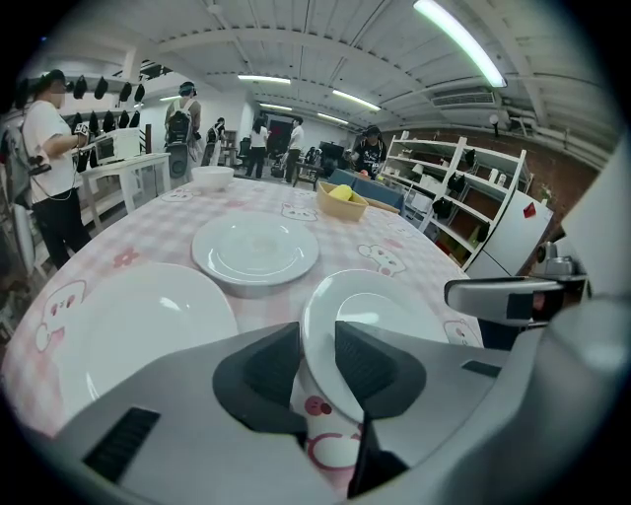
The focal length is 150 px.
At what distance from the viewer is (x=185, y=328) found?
8.2 cm

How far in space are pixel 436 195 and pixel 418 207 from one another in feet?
1.256

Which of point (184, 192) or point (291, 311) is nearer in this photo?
point (291, 311)

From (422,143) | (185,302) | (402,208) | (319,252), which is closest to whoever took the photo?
(185,302)

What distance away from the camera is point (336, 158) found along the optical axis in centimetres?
511.7

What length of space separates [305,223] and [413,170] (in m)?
3.546

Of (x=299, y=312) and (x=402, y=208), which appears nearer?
(x=299, y=312)

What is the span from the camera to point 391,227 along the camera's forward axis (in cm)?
40.0

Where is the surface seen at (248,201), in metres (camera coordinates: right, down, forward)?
(-0.144, -0.105, 0.296)

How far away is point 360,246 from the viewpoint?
0.836 ft

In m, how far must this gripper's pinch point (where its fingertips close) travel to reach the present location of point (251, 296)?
0.069

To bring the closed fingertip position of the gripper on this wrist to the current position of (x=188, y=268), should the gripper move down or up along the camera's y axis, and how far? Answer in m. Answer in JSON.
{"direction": "up", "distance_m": 0.037}

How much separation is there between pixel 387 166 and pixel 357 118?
2882 millimetres

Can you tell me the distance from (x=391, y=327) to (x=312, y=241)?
0.149 m

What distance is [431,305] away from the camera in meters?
0.171

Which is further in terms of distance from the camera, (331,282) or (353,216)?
(353,216)

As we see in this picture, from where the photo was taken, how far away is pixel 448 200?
1881mm

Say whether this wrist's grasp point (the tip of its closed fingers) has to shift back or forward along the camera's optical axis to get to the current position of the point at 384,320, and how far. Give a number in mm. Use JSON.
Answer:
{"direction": "forward", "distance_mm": 30}

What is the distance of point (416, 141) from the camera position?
2462mm

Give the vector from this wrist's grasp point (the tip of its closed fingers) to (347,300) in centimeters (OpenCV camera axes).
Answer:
(2.4, -0.3, 3.5)

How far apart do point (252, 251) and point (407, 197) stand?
3.343 metres

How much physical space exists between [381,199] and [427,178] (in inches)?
76.31

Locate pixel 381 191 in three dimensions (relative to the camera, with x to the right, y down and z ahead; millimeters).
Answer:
(656, -599, 1388)

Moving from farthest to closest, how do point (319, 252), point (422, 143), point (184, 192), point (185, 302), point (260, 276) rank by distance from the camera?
point (422, 143) > point (184, 192) > point (319, 252) > point (260, 276) > point (185, 302)

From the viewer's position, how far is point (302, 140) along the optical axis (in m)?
3.339

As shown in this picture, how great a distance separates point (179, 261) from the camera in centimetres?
12.8

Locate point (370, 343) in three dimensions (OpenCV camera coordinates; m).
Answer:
(0.030, 0.052, 0.073)
